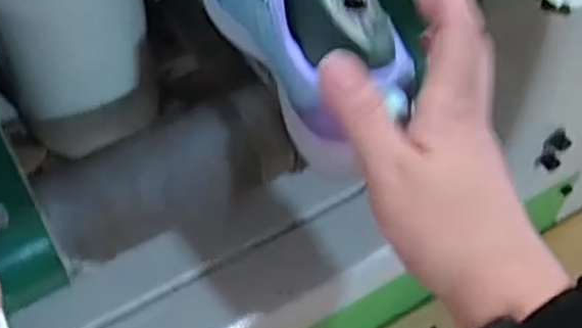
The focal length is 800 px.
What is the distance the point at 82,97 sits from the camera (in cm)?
49.9

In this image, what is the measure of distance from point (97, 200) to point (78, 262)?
33 millimetres

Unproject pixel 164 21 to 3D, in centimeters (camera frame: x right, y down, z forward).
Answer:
(-9.3, -10.5, 58.6)

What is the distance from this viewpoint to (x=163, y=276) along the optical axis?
1.691 feet

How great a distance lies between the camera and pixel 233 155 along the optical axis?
1.436ft

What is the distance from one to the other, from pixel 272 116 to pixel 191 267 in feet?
0.42

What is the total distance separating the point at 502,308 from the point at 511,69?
0.20 metres

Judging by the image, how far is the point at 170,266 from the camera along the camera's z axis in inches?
20.34

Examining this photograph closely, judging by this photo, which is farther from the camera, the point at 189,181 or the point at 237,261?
the point at 237,261

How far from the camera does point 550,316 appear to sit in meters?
0.31

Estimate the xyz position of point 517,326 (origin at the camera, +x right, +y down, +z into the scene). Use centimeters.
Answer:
(8.7, 6.2, 31.2)

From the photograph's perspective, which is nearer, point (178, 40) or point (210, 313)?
point (210, 313)

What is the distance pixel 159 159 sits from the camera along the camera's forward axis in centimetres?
42.5

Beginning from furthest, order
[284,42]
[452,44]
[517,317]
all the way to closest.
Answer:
1. [284,42]
2. [452,44]
3. [517,317]

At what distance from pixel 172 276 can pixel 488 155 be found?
0.24 meters

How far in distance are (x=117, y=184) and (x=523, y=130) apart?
0.852 feet

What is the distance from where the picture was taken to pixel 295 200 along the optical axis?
0.54 m

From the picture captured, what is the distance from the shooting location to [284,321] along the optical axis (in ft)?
1.70

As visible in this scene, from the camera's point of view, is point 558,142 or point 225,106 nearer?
point 225,106

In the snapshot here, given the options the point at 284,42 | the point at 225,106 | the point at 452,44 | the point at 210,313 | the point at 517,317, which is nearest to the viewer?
the point at 517,317

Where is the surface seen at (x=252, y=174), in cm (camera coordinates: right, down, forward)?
(-2.1, 0.6, 44.9)

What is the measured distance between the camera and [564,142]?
537 millimetres
